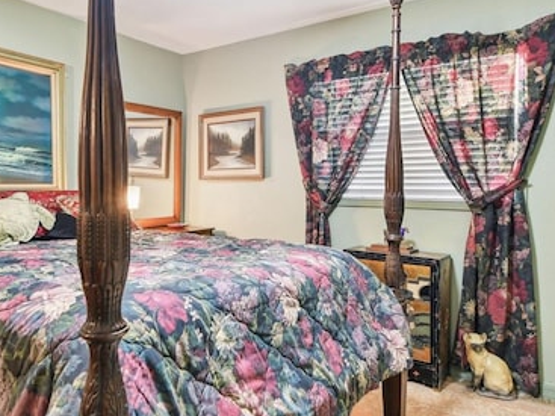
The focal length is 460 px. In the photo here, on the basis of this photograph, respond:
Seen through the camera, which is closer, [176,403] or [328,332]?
[176,403]

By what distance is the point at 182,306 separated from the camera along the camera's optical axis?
49.2 inches

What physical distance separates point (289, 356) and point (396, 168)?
114 cm

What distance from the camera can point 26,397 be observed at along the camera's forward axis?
98cm

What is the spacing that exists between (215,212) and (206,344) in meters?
3.19

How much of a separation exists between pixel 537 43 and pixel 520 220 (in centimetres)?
106

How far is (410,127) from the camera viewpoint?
3.38 m

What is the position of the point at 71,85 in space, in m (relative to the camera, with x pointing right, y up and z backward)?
(-1.63, 0.97, -3.42)

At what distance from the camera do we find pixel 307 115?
373 cm

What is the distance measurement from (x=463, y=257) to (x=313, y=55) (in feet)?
6.33

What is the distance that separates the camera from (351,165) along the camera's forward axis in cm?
356

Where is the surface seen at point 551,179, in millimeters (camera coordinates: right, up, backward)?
(1622, 181, -2911)

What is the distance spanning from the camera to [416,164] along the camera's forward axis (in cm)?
337

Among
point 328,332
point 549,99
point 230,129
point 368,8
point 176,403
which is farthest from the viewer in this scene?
point 230,129

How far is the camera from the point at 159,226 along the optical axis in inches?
170

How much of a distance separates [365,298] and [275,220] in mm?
2035

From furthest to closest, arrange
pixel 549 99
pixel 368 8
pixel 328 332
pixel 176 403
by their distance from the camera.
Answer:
pixel 368 8
pixel 549 99
pixel 328 332
pixel 176 403

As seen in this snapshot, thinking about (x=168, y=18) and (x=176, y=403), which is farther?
(x=168, y=18)

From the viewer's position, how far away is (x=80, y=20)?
351 cm

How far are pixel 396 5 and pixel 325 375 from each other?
1675 mm

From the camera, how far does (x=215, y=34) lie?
13.1 ft

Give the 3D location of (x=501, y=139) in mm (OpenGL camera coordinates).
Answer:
(1379, 432, -2982)

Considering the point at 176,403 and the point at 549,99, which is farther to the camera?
the point at 549,99
